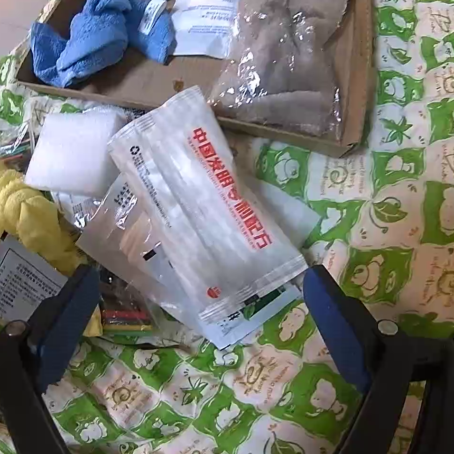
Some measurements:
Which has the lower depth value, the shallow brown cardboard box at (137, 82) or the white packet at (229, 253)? white packet
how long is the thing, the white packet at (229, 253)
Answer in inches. 5.3
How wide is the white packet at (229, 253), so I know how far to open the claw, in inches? 2.3
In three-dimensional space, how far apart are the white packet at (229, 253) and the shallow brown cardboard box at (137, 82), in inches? 6.5
